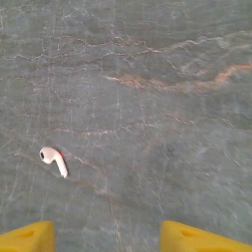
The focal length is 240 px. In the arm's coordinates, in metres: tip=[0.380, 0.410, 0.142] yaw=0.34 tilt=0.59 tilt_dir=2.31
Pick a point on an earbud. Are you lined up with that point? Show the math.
Earbud: pixel (52, 155)
Going straight down, the gripper lands at: (141, 193)
Gap right in the picture ≈ -0.080 m
Gap up in the picture ≈ 0.034 m
Picture right, in the arm's axes = (cos(yaw), sin(yaw)) = (cos(0.34), sin(0.34)) = (0.943, 0.333)
Picture up, in the arm's axes = (-sin(yaw), cos(yaw)) = (-0.333, 0.943)
Move = gap right * picture right + gap up * picture up = -0.080 * (0.943, 0.333) + 0.034 * (-0.333, 0.943) = (-0.087, 0.005) m
Goal = tip + move = (0.380, 0.410) + (-0.087, 0.005) = (0.293, 0.415) m
Length of the move = sqrt((-0.087)^2 + 0.005^2) = 0.087 m
Lined up (within 0.02 m)? 0.087 >= 0.02, so no
